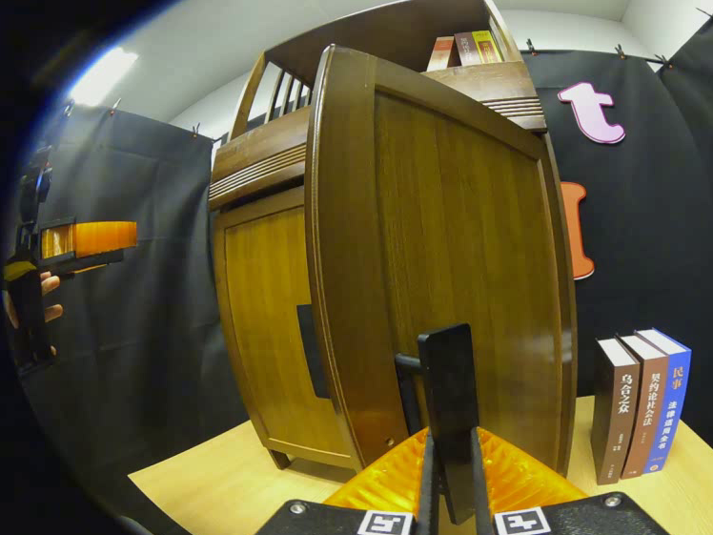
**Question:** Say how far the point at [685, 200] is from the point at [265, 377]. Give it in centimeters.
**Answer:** 118.5 cm

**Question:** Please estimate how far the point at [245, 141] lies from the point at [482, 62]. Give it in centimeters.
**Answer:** 50.7 cm

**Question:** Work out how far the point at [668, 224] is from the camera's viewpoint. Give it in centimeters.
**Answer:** 50.9 cm

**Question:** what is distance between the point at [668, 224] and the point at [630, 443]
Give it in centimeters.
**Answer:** 72.0 cm

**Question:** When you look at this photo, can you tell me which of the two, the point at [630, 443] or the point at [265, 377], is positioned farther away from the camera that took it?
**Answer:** the point at [265, 377]

